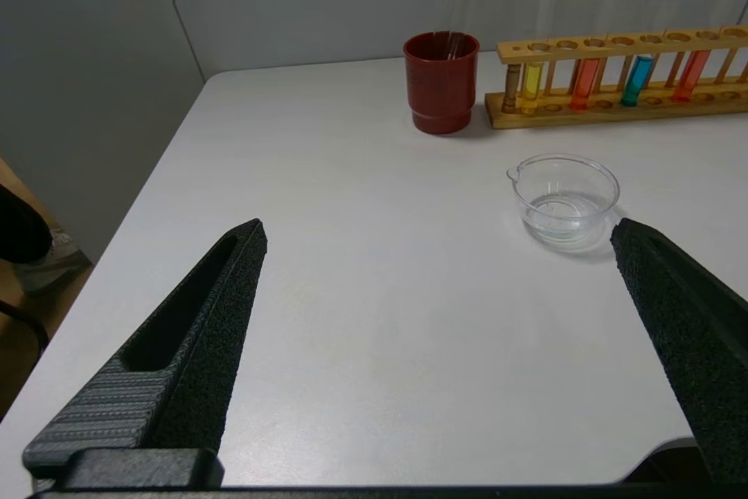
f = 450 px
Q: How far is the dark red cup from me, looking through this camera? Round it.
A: 46 cm.
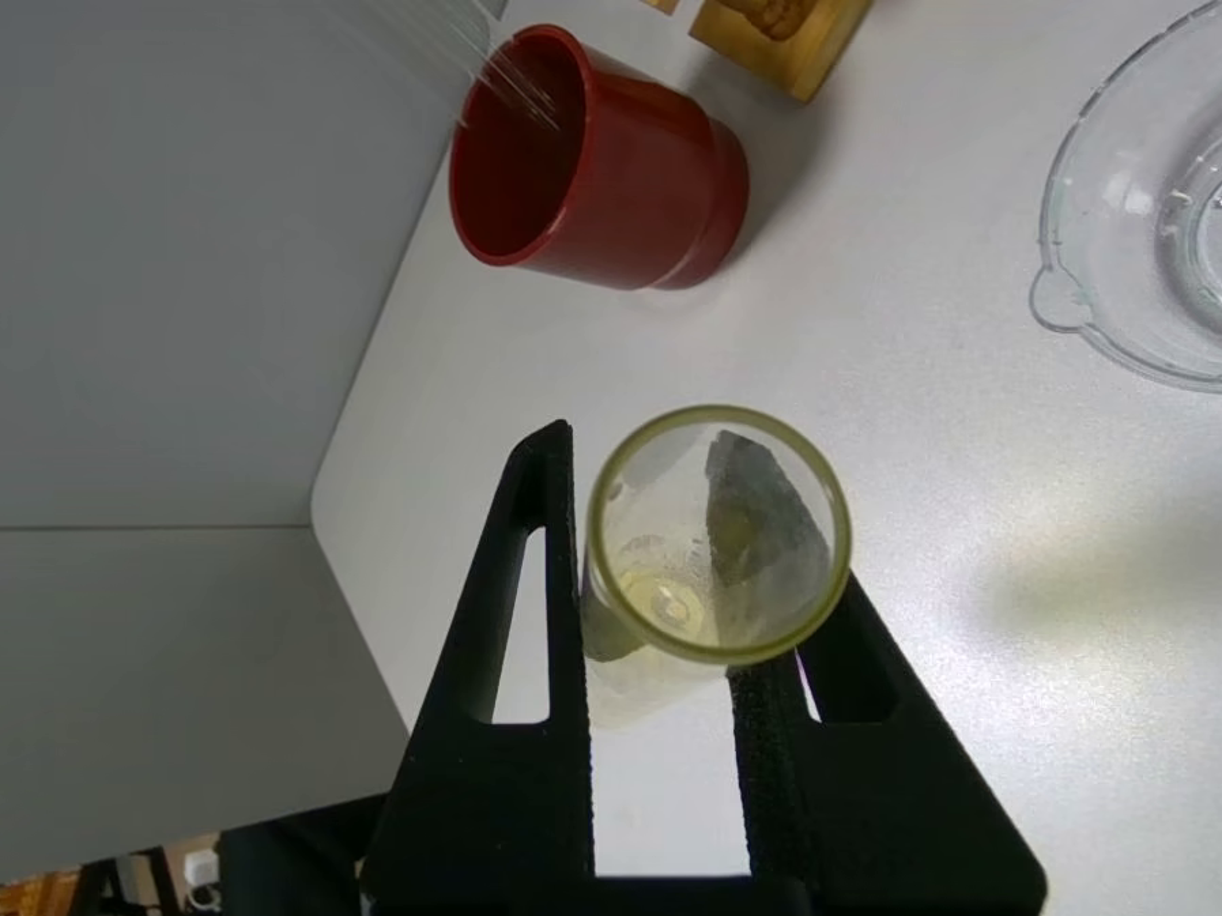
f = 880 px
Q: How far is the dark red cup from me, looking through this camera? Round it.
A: 29 cm.
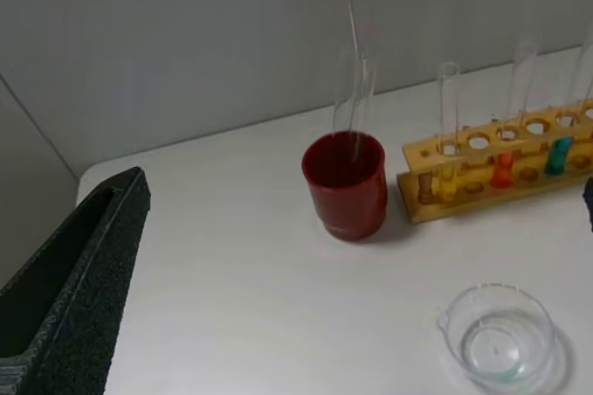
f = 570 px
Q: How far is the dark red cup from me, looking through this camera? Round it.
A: 59 cm.
